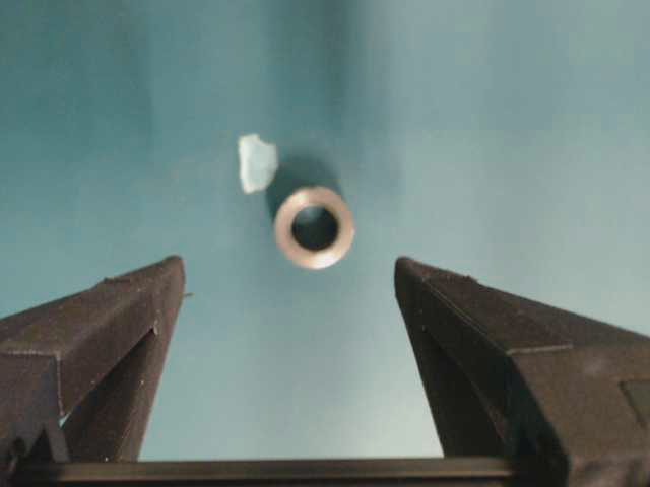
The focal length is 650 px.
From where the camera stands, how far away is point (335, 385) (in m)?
0.20

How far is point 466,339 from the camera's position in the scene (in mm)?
101

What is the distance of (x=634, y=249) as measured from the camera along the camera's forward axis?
0.629 ft

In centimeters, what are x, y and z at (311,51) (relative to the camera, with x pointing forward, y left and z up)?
(17.8, 0.0, 5.2)

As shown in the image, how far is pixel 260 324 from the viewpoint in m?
0.19

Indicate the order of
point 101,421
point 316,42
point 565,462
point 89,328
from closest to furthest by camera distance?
point 565,462 → point 89,328 → point 101,421 → point 316,42

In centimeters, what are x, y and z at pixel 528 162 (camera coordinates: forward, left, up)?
(18.6, -6.2, 2.2)

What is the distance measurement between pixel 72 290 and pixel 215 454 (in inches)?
2.63

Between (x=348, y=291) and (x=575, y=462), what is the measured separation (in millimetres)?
129

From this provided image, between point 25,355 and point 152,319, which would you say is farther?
point 152,319

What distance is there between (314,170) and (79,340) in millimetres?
106

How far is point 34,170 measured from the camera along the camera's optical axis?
182 mm

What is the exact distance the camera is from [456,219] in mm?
188

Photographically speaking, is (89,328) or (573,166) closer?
(89,328)

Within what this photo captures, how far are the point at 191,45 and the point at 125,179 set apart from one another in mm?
42

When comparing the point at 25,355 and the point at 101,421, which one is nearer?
the point at 25,355

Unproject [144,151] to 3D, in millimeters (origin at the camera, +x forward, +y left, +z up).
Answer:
(182, 47, 25)

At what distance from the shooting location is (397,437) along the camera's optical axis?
20.2 cm

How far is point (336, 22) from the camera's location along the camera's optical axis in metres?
0.18

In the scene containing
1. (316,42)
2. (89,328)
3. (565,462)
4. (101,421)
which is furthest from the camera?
(316,42)

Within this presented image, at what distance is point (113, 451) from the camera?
0.361 ft

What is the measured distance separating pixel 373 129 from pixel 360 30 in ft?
0.09

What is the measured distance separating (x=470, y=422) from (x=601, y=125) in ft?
0.35
